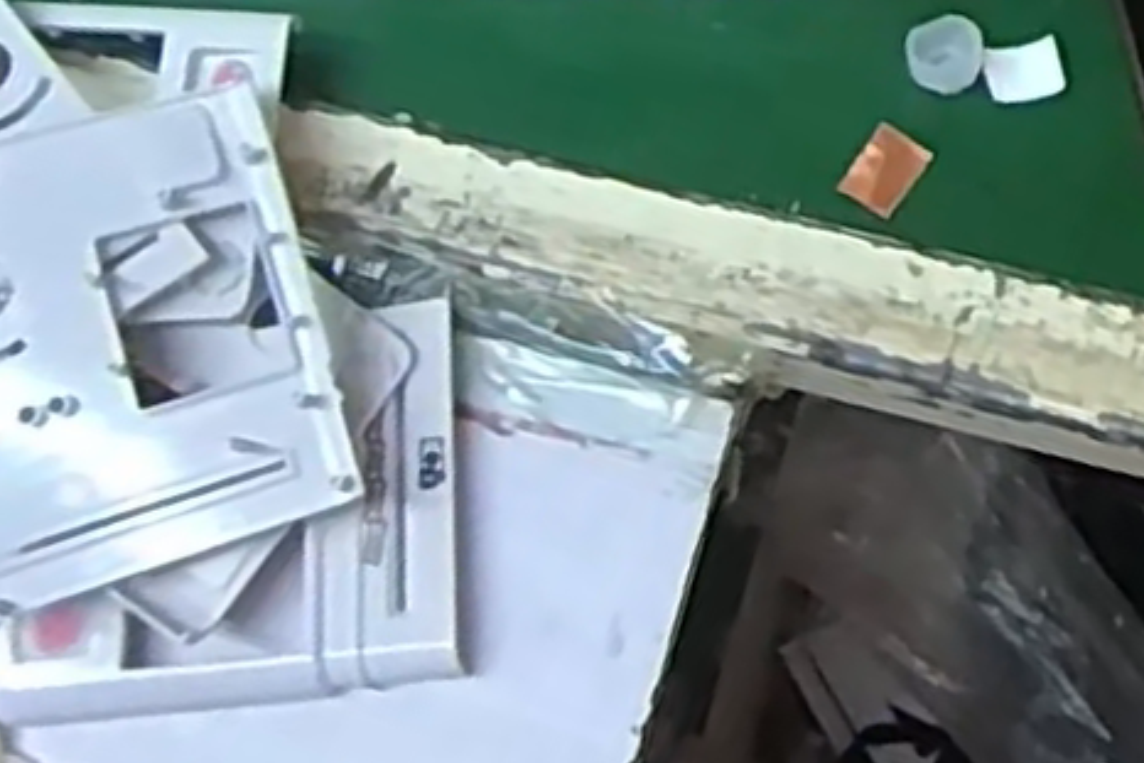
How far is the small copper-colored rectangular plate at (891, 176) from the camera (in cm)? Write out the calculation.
Endpoints: (909, 136), (860, 206)
Real size ≈ 3.0 cm
Size in pixels = sqrt((909 - 860)^2 + (206 - 136)^2) = 85 px
Focal length ≈ 1530 px
Distance from the camera = focal length * real size / size in pixels = 1530 * 3.0 / 85 = 54.0 cm
